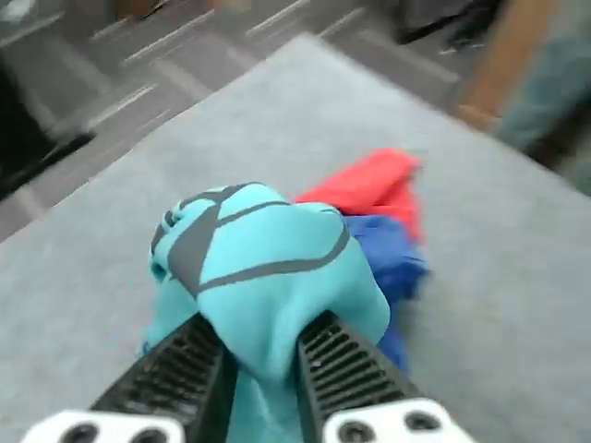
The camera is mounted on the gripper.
Taking 30 cm as the threshold, is point (x=195, y=154) beyond it from the camera? (yes/no)
Yes.
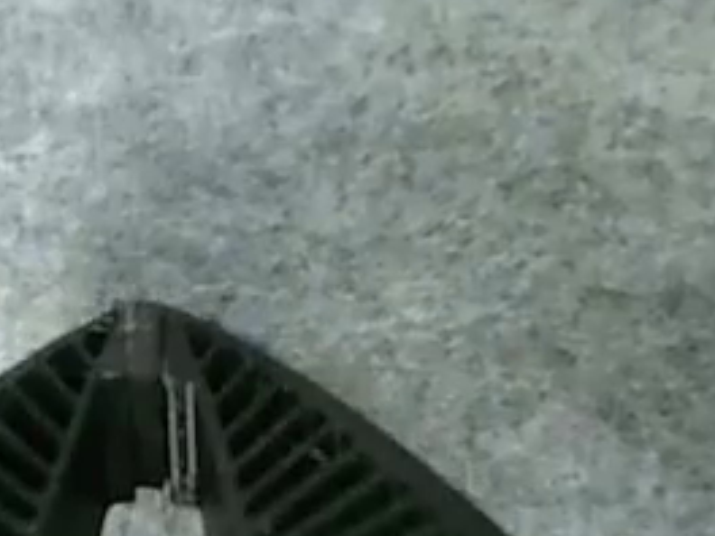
Taking 20 cm as the threshold, is point (x=312, y=496) beyond it from the camera? (yes/no)
No.
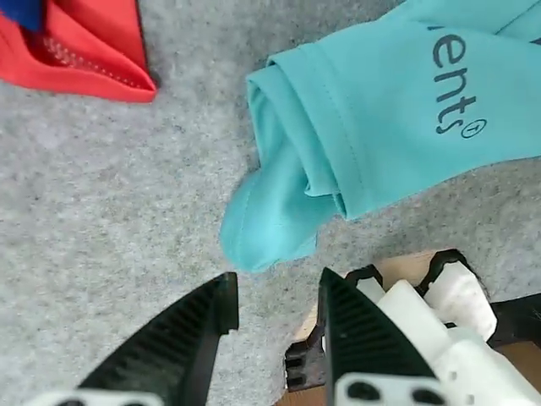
Taking 40 cm as the threshold, is point (x=101, y=337) beyond it from the camera? (yes/no)
No.
